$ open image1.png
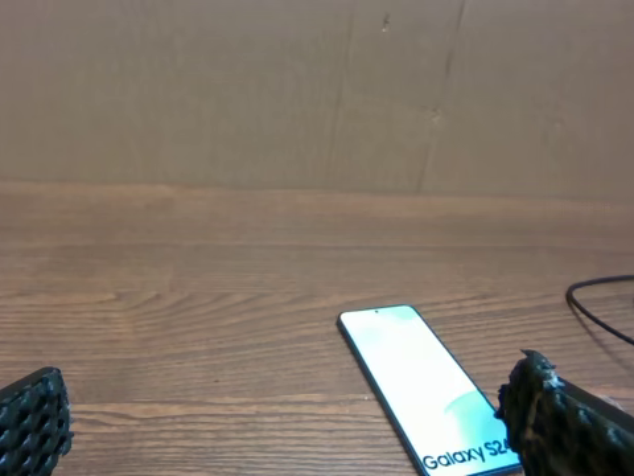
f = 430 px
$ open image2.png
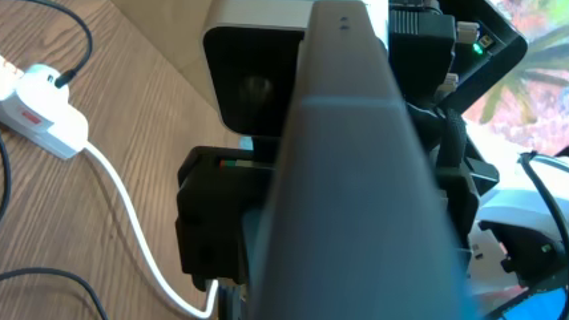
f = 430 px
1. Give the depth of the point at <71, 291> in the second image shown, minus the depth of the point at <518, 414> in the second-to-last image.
32.7 cm
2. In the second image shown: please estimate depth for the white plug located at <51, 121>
44.0 cm
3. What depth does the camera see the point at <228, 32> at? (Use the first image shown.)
52.1 cm
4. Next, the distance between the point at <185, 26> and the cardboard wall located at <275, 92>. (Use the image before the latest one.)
13.6 cm
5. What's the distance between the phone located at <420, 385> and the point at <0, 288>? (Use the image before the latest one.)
36.5 cm
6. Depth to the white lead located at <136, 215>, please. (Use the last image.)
55.5 cm
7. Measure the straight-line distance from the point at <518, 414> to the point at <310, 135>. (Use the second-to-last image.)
54.3 cm
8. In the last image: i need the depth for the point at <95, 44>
67.2 cm
